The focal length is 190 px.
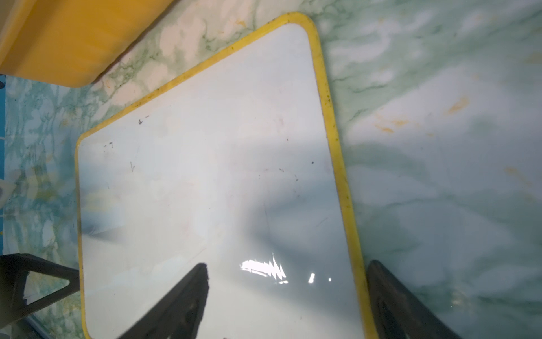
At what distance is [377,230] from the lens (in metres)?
0.098

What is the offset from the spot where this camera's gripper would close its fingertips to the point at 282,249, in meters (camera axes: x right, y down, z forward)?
(0.001, -0.002, 0.023)

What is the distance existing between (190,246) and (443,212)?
0.539 feet

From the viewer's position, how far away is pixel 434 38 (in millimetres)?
90

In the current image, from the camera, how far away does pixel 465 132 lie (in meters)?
0.084

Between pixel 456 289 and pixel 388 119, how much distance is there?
0.079m

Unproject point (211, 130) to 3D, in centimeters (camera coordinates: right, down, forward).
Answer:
(-5.2, -2.6, 14.4)

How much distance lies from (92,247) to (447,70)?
341 millimetres

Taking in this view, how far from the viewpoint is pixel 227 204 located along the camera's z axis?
0.136 m

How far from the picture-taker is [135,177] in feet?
0.600

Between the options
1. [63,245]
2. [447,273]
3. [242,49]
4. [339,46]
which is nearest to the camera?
[447,273]

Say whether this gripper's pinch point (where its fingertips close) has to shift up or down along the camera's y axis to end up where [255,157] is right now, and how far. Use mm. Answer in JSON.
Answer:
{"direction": "up", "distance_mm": 56}

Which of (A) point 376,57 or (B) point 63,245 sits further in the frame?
(B) point 63,245

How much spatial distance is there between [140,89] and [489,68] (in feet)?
0.820

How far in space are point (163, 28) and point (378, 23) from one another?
0.588ft

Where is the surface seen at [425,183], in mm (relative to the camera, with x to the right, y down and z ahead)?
(69, 8, 90)

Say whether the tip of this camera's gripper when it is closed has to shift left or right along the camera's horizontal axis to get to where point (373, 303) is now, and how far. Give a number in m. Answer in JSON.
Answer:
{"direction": "right", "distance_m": 0.041}

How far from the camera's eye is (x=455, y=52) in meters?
0.086

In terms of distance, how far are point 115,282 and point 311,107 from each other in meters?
0.250

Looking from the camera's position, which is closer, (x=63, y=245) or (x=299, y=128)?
(x=299, y=128)

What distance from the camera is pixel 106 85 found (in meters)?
0.211

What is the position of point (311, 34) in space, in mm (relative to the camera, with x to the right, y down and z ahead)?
(19, -73, 114)

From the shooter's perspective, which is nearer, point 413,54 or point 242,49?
point 413,54

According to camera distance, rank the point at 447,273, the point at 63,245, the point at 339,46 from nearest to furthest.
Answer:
the point at 447,273, the point at 339,46, the point at 63,245

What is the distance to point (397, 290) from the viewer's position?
0.234ft

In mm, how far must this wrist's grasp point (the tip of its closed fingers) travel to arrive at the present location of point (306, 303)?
34

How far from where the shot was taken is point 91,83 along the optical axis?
8.86 inches
